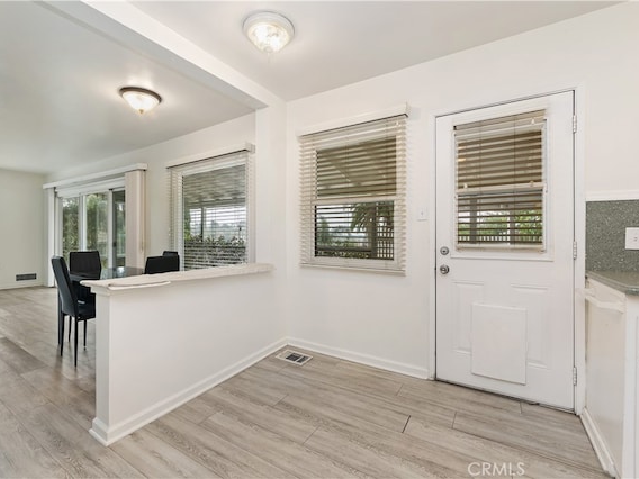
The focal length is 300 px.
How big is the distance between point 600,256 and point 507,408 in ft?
3.70

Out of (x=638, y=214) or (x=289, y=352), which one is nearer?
(x=638, y=214)

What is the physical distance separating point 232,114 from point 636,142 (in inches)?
135

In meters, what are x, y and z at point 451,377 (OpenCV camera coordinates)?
(1.01, 1.06, 2.36)

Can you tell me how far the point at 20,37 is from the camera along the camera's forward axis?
1.97m

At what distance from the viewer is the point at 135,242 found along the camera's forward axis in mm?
4460

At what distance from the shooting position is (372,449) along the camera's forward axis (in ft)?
5.38

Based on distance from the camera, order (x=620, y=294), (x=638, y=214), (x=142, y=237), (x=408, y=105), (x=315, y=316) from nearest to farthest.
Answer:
(x=620, y=294) < (x=638, y=214) < (x=408, y=105) < (x=315, y=316) < (x=142, y=237)

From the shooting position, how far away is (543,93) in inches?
81.6

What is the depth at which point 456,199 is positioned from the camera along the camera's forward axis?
2.34 metres

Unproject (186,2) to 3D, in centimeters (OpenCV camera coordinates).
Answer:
(-80, -141, 174)

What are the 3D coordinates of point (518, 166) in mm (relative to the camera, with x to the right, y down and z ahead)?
(1369, -503, 2147)

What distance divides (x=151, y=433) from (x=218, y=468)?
0.54m

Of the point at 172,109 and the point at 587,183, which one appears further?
the point at 172,109

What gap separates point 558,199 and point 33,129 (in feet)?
18.9

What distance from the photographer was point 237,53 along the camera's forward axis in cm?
224

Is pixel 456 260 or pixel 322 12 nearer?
pixel 322 12

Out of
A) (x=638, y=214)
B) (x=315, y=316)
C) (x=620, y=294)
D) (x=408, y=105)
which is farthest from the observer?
(x=315, y=316)

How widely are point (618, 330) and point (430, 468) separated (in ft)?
3.68

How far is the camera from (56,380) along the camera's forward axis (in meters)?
2.26

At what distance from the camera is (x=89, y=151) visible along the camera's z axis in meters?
4.79

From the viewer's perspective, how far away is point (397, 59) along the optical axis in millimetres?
2391

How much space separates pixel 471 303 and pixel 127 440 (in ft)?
7.90
